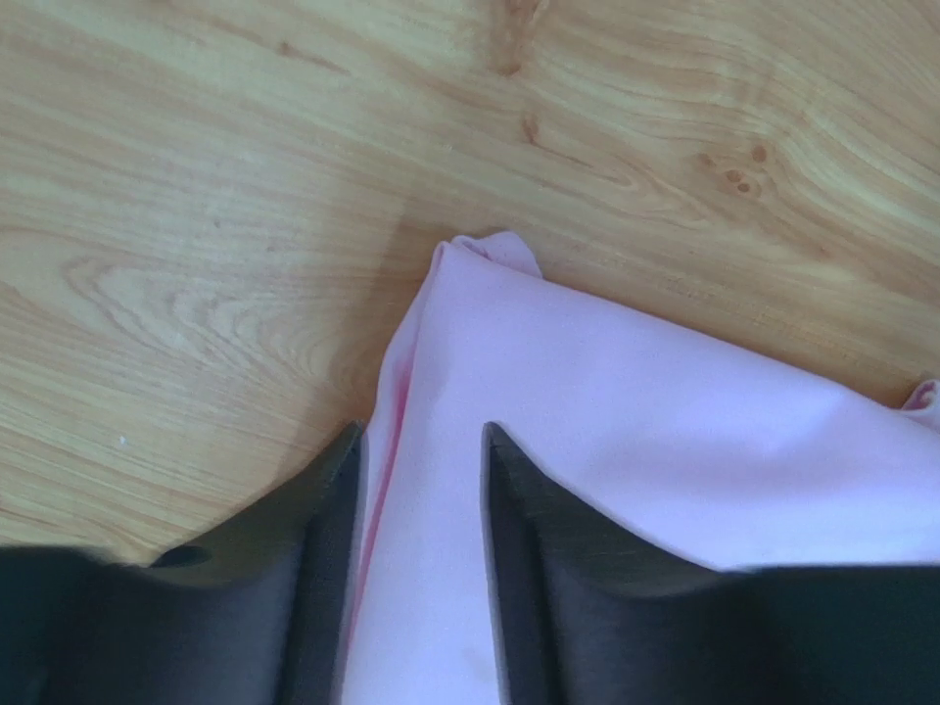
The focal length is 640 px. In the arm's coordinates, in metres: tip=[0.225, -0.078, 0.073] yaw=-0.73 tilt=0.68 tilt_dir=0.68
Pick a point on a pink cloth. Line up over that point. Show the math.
Pink cloth: at (736, 458)
Going straight down, the gripper lands at: (403, 388)
Gap right in the picture ≈ 0.107 m
Gap up in the picture ≈ -0.024 m
Picture right, in the arm's axes = (cos(yaw), sin(yaw)) = (cos(-0.73), sin(-0.73)) = (0.745, -0.667)
Picture up, in the arm's axes = (-sin(yaw), cos(yaw)) = (0.667, 0.745)
Move = gap right · picture right + gap up · picture up = 0.107 · (0.745, -0.667) + (-0.024) · (0.667, 0.745) = (0.064, -0.089) m
Target = tip + move = (0.225, -0.078) + (0.064, -0.089) = (0.289, -0.167) m
Length of the move = √(0.064² + (-0.089)²) = 0.110 m
Already lined up (within 0.02 m)? 0.110 ≥ 0.02, so no
